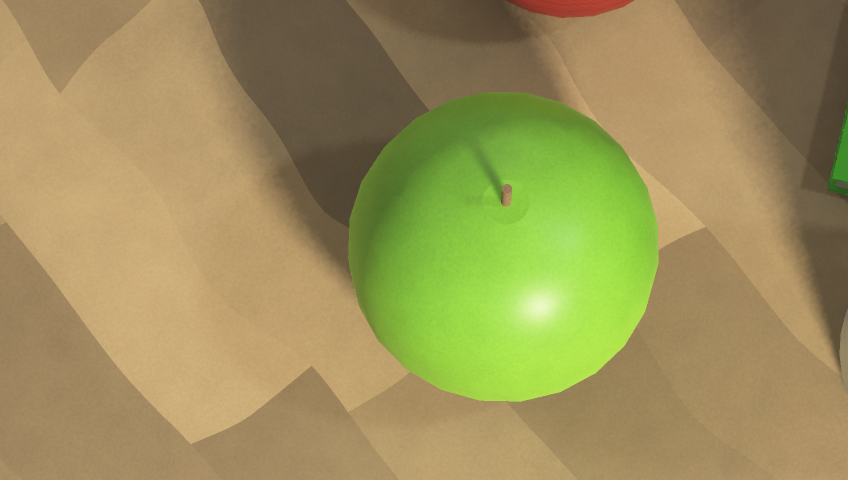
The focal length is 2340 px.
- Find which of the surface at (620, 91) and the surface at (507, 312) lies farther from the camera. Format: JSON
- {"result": "surface at (620, 91)"}
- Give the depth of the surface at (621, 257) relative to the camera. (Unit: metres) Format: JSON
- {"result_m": 0.589}
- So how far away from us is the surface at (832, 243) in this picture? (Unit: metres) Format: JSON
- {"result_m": 0.656}
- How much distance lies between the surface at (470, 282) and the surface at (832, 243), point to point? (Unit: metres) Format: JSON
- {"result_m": 0.129}
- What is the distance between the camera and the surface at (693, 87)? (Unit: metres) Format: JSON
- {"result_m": 0.670}
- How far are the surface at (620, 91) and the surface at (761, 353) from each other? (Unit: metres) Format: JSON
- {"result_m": 0.086}
